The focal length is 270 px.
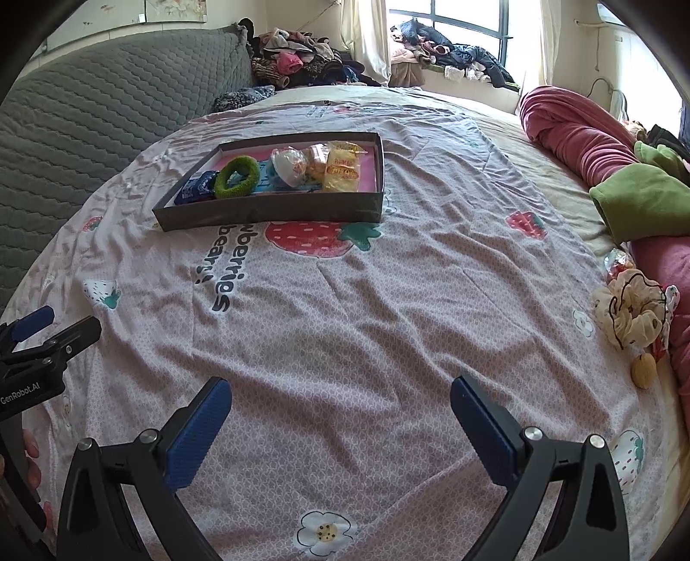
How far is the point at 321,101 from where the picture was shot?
2.091 ft

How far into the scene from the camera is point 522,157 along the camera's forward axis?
0.431m

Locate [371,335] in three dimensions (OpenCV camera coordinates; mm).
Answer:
(18, 21, 162)

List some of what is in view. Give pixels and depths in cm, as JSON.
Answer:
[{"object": "bedsheet", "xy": [345, 311], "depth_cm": 17.6}]

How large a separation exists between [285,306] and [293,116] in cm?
58.8

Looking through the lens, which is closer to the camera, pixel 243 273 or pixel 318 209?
pixel 243 273

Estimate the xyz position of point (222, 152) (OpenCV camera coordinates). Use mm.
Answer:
(-218, -269, 389)

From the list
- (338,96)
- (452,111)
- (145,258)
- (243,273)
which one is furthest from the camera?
(338,96)

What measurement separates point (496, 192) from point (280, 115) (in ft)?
1.834

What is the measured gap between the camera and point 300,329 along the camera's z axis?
167mm

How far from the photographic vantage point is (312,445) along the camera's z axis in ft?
0.402

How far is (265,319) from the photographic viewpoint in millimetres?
174

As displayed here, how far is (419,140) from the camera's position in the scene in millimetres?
399

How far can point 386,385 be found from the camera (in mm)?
142

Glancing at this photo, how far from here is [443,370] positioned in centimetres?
14.5

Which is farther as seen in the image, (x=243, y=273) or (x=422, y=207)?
(x=422, y=207)

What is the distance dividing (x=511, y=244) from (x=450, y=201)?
85 mm

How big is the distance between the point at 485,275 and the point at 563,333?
83 millimetres
